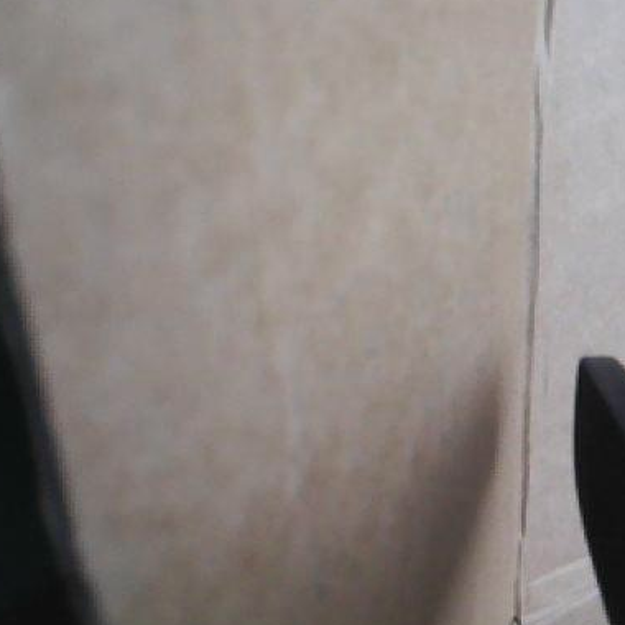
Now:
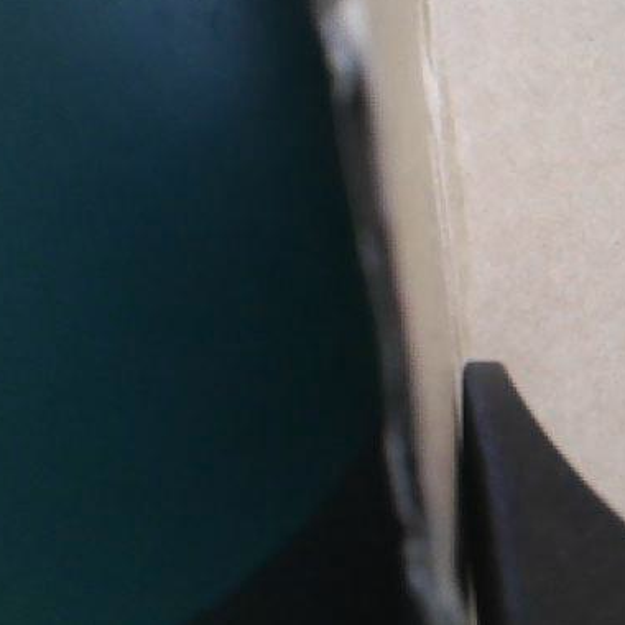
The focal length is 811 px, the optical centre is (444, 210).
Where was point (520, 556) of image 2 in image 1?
on the gripper
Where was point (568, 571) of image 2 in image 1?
on the gripper
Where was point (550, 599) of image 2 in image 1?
on the gripper
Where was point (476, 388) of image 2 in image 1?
on the gripper
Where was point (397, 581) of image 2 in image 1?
on the gripper
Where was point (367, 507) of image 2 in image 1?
on the gripper
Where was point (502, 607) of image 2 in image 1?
on the gripper
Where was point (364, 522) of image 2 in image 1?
on the gripper
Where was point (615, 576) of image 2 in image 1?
on the gripper
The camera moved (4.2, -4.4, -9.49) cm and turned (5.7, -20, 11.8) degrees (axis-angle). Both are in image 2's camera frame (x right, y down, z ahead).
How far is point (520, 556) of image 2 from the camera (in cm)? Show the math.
Same point in image 1: it moves with the camera, so can't triangulate
Estimated depth ~ 7.0 cm
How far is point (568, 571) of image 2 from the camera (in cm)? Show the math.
Same point in image 1: it moves with the camera, so can't triangulate
Estimated depth ~ 6.8 cm
